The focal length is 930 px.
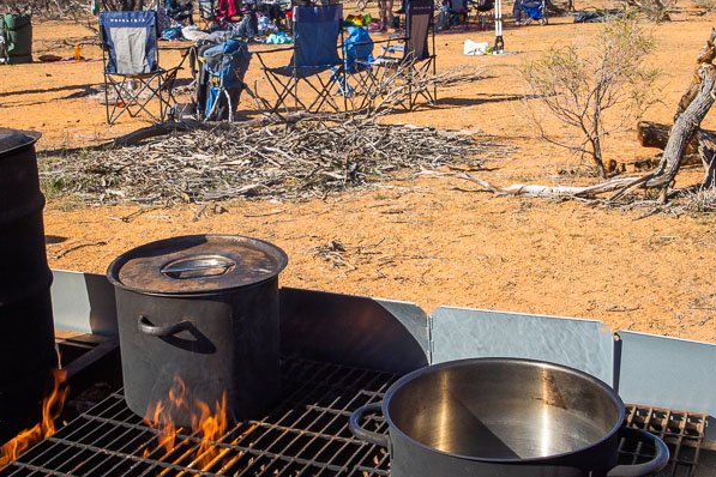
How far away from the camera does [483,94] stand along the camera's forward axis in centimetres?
1189

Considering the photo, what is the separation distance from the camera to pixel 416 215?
632 cm

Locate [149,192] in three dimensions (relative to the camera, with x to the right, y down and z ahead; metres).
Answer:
(-1.54, -0.34, 6.74)

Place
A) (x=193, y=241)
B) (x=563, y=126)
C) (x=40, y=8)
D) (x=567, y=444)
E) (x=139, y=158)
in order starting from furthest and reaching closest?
(x=40, y=8)
(x=563, y=126)
(x=139, y=158)
(x=193, y=241)
(x=567, y=444)

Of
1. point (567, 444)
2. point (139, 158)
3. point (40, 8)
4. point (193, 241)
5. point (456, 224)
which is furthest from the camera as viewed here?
point (40, 8)

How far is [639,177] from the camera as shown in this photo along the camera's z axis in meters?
6.44

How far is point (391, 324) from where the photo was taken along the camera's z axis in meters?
3.55

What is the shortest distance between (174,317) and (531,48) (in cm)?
1569

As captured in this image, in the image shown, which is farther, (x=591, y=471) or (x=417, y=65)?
(x=417, y=65)

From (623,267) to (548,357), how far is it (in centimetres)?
207

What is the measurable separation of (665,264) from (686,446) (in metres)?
2.28

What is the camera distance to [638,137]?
8.24 metres

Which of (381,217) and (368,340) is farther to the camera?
(381,217)

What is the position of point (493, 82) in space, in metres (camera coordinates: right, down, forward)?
(1.87, -2.19, 13.14)

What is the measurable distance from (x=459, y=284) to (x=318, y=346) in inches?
56.4

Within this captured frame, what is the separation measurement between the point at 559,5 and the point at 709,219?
27.3 m

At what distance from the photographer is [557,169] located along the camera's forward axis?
7.42m

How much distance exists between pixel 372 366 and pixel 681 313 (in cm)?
172

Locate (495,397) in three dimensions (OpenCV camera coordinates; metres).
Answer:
(0.40, 0.47, 2.86)

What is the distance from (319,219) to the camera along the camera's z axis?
618 cm

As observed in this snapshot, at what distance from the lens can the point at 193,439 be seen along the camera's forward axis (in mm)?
3038

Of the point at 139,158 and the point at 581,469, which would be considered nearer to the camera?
the point at 581,469

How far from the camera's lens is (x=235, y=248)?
136 inches
